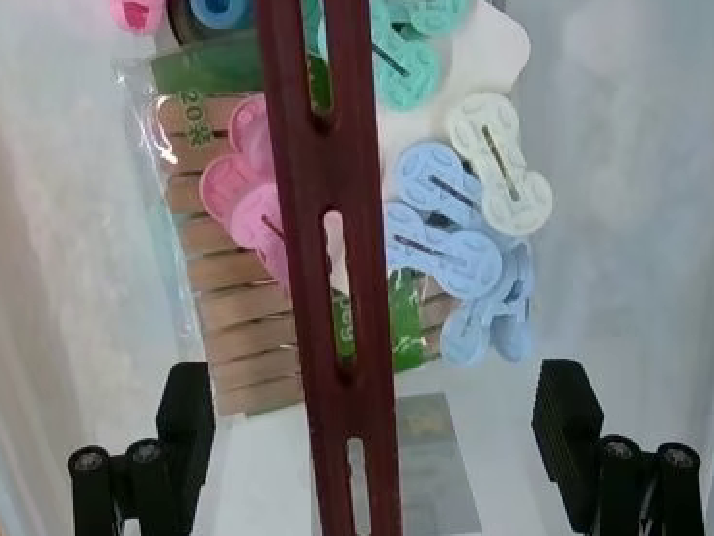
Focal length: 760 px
**Tell me which of the handle at x=311, y=162 and the spot at pixel x=267, y=213 is more distant from the lens.**
the spot at pixel x=267, y=213

**Guess how far the spot at pixel x=504, y=407 is from the lens. I need it in cm.**
32.9 cm

**Of the spot at pixel x=257, y=216 and the spot at pixel x=315, y=353, which is a longer way from the camera?**
the spot at pixel x=257, y=216

